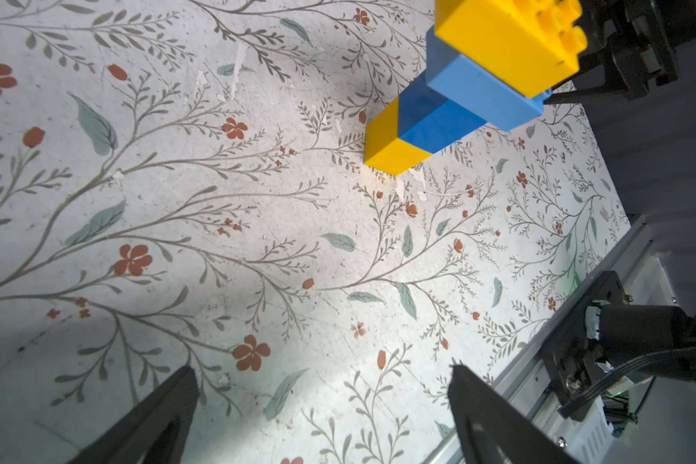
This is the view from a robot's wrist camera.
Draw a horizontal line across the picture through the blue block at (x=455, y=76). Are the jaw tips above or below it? Below.
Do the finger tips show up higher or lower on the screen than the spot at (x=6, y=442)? Higher.
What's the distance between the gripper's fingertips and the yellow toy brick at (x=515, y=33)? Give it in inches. 5.6 inches.
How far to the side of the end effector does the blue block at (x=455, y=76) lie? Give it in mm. Right by 62 millimeters.
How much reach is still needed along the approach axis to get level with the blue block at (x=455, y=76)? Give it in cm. 7.6 centimeters.
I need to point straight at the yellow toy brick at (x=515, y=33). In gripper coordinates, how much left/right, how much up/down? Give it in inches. Right by 2.9 inches, up by 4.1 inches.
